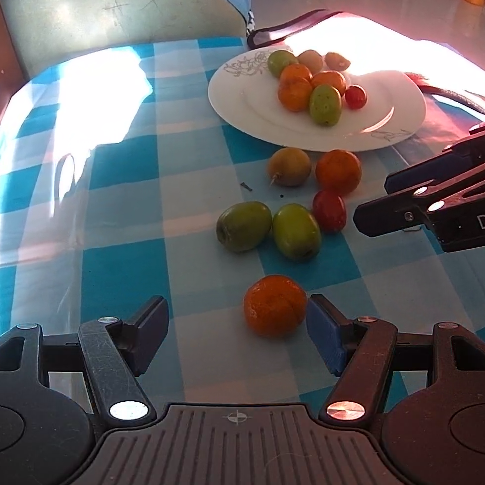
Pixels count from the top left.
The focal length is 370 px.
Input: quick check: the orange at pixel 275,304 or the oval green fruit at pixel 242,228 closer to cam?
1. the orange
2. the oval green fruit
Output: 1.
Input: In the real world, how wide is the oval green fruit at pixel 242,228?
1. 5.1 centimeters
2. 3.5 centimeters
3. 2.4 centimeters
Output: 2.
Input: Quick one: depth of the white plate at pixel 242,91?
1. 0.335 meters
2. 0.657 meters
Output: 1.
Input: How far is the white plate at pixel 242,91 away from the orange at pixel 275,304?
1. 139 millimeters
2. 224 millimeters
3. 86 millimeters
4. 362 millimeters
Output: 2.
